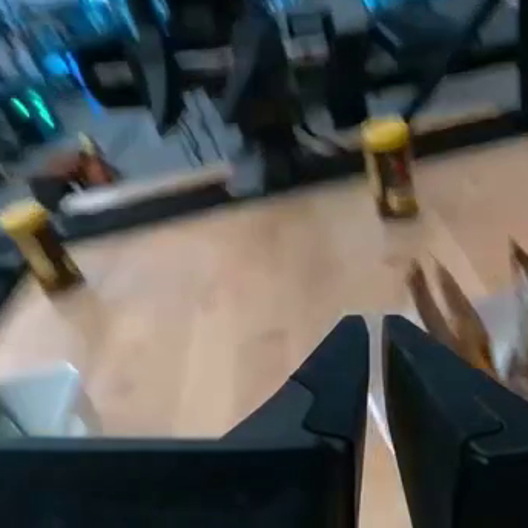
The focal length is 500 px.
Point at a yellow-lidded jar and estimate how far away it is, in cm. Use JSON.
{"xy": [382, 131], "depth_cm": 53.0}
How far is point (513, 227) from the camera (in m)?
0.52
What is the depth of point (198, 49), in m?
0.35
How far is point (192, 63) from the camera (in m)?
0.36
